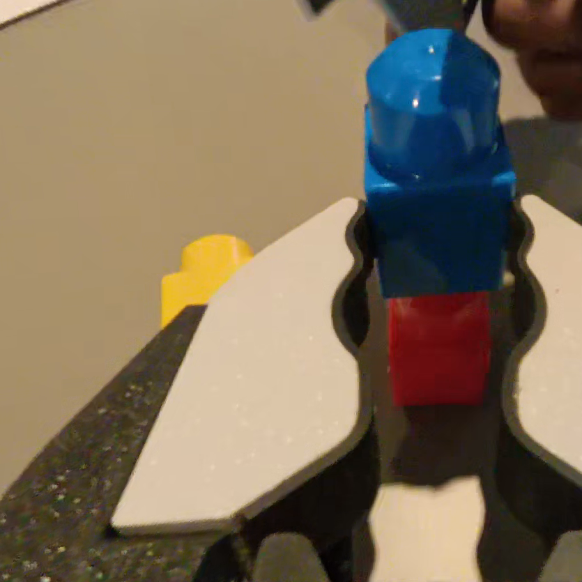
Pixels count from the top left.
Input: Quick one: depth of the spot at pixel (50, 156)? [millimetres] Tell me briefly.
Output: I'd say 317 mm.
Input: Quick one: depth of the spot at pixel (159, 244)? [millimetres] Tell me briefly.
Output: I'd say 266 mm.
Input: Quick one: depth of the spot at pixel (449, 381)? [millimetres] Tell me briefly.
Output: I'd say 176 mm.
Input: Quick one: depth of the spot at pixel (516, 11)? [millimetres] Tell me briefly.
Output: I'd say 155 mm.
